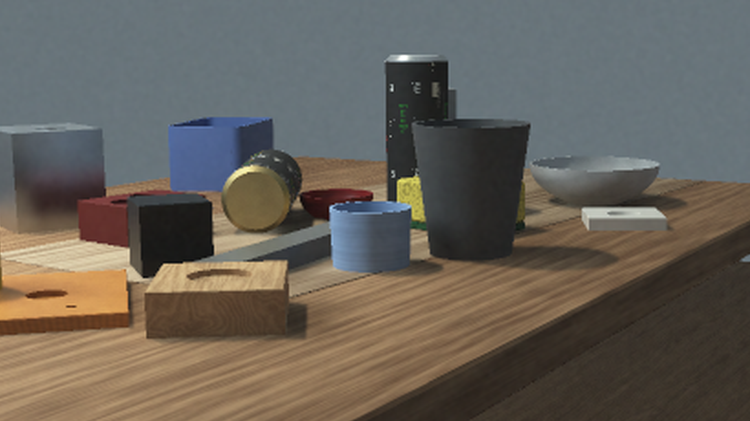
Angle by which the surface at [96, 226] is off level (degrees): 90°
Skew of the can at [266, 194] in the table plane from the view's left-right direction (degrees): 89°
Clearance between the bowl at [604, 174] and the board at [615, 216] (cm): 4.7 centimetres
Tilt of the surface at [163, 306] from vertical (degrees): 0°
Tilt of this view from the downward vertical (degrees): 81°
